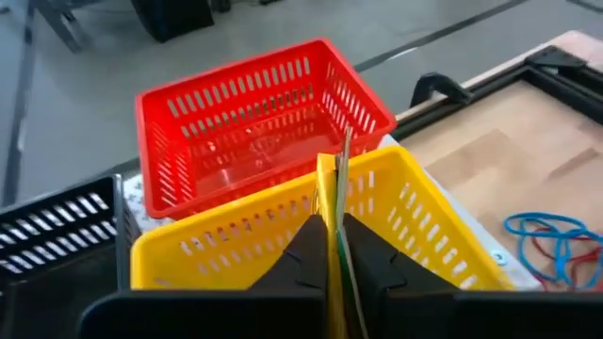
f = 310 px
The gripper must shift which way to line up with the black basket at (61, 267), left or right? Left, judging by the image.
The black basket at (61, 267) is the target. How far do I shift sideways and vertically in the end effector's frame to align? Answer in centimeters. It's 19.1 cm left and 8.8 cm down.
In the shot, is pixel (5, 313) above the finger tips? No.
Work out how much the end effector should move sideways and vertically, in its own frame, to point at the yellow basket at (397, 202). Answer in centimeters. Shift 4.9 cm right and 2.9 cm down.
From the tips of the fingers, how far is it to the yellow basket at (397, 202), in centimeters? Around 9.8 cm, I'd say.
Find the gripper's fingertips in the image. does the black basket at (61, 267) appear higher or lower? In the image, the black basket at (61, 267) appears lower than the gripper's fingertips.
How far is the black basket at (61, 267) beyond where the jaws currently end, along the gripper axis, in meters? 0.089 m or so.
